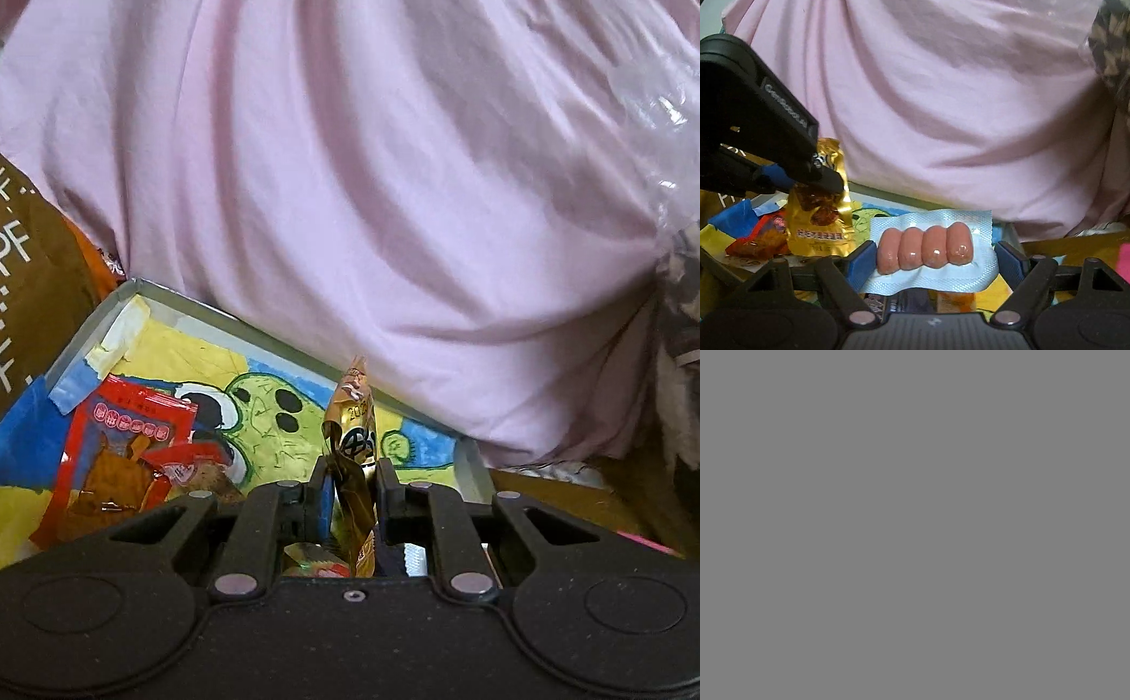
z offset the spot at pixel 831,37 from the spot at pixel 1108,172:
8.5 cm
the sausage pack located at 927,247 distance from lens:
13.1 cm
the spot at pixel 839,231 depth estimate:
18.0 cm
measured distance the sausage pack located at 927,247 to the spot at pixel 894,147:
26.4 cm
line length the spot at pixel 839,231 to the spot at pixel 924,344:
14.8 cm
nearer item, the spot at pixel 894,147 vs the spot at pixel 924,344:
the spot at pixel 924,344
